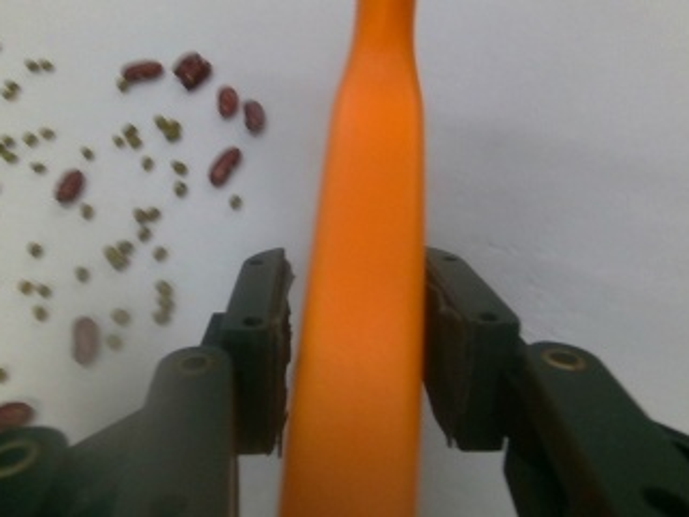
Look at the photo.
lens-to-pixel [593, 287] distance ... 7 inches
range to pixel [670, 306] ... 6 inches
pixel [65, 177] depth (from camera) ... 7 inches
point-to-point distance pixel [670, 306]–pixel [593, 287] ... 1 inch
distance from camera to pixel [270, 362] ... 3 inches
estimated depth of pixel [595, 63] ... 8 inches
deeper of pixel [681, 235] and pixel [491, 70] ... pixel [491, 70]
